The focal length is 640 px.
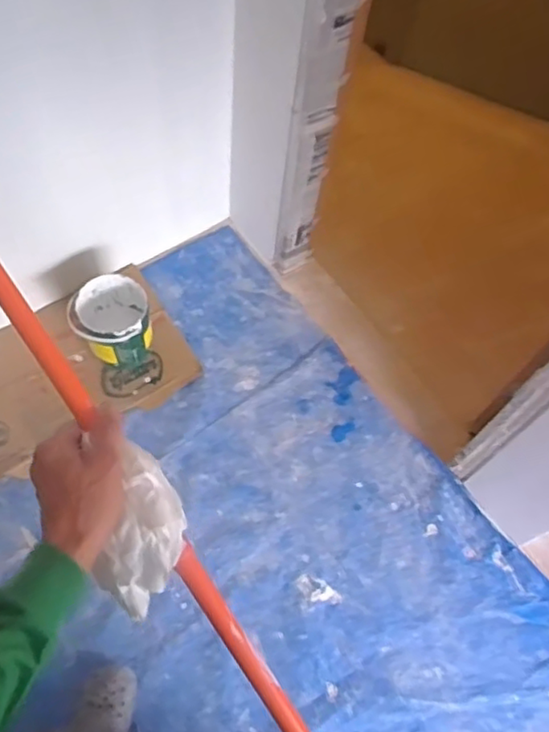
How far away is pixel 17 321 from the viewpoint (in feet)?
1.716

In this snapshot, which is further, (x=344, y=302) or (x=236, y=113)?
(x=344, y=302)

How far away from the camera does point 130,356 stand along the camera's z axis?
5.249 feet

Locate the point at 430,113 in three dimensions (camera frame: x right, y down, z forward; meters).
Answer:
(0.525, -0.852, 2.181)

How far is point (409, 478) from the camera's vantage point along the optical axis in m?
1.577

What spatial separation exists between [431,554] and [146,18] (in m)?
1.359

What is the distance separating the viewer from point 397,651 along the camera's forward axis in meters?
1.411

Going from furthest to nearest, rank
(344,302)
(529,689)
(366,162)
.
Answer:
(366,162) → (344,302) → (529,689)

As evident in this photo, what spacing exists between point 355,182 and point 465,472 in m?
1.205

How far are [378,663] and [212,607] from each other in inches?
39.07

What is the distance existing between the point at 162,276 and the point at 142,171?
0.964ft

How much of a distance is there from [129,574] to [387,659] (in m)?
1.061

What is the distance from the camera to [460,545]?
59.78 inches

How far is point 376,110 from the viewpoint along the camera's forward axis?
225.9 cm

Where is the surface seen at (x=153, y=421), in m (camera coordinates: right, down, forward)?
(-0.292, 0.134, 1.539)

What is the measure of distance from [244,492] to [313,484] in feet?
0.548

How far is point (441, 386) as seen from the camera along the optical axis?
1.656 metres

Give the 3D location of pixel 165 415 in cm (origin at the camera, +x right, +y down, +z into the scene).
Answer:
(-26.6, 12.0, 155.9)

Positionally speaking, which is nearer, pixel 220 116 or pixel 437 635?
pixel 437 635

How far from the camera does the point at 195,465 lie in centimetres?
153.5

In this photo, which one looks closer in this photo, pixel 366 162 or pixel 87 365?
pixel 87 365

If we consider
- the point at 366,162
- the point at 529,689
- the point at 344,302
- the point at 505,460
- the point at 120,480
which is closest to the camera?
the point at 120,480

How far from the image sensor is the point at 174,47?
1428 mm
